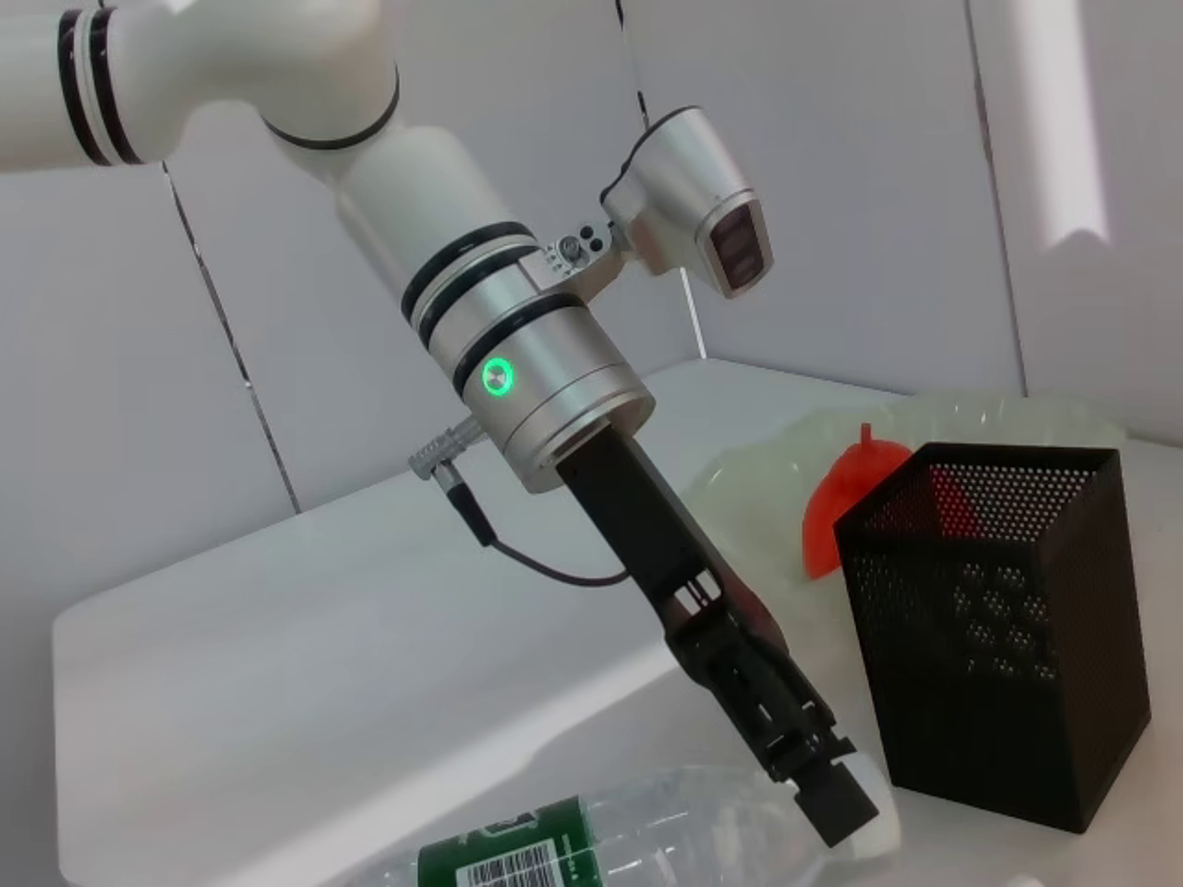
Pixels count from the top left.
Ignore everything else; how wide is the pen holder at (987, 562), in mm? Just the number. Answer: 96
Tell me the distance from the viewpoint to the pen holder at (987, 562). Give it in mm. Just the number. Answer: 352
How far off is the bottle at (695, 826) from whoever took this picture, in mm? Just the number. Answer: 356
